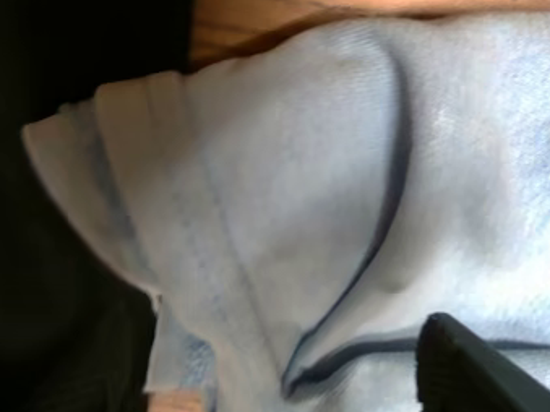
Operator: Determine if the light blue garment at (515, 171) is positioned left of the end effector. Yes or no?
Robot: no
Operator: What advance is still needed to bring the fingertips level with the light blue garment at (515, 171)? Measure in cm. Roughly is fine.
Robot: roughly 3 cm
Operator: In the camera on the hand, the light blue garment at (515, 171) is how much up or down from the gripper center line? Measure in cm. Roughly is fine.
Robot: 2 cm up
